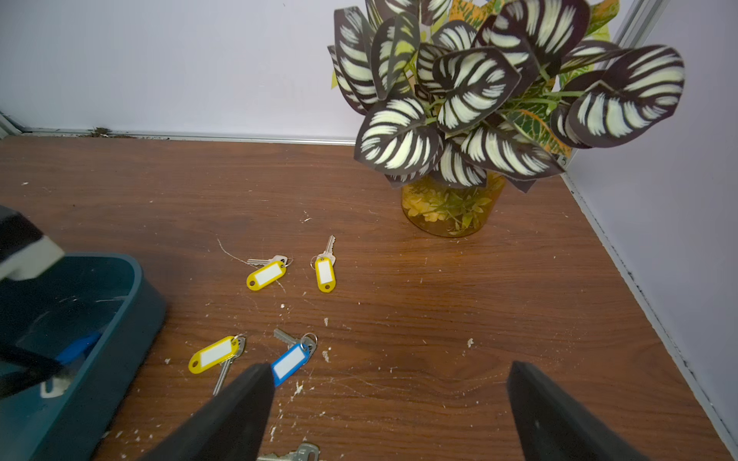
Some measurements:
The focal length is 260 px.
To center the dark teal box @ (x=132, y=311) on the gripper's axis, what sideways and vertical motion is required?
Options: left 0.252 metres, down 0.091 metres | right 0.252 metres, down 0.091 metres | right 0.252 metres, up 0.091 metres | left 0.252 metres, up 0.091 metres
left 0.252 metres, down 0.091 metres
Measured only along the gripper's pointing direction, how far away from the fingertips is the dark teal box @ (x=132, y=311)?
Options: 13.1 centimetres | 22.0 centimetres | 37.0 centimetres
13.1 centimetres
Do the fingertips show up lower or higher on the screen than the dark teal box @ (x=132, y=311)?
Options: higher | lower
lower
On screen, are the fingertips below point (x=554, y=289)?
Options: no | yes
yes
